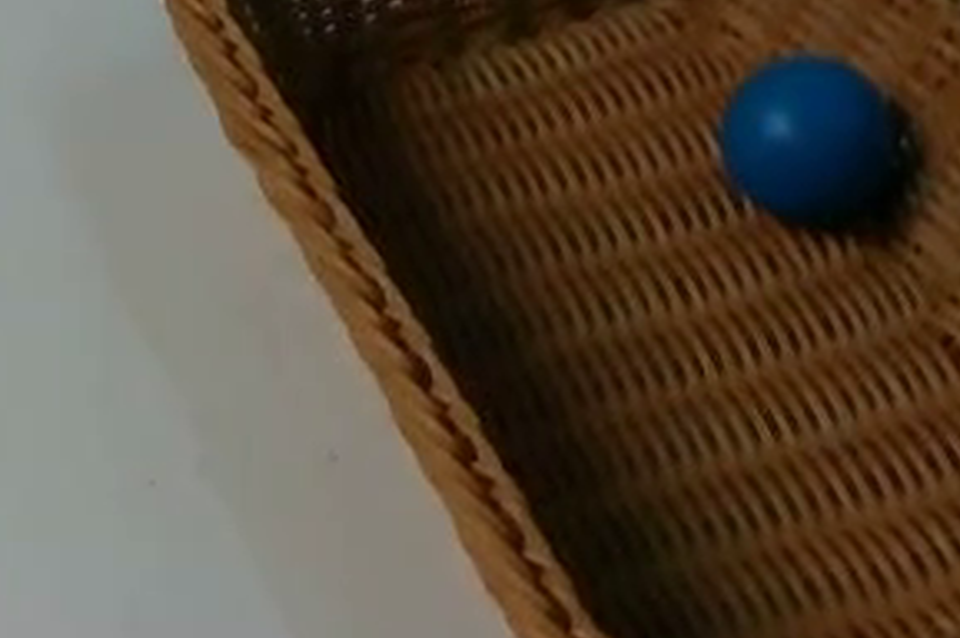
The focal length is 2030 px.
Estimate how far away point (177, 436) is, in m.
0.514
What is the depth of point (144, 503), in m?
0.500
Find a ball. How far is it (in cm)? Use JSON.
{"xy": [808, 141], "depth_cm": 53.1}
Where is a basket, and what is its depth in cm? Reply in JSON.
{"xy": [752, 277], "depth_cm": 54.3}
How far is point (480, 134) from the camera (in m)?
0.578
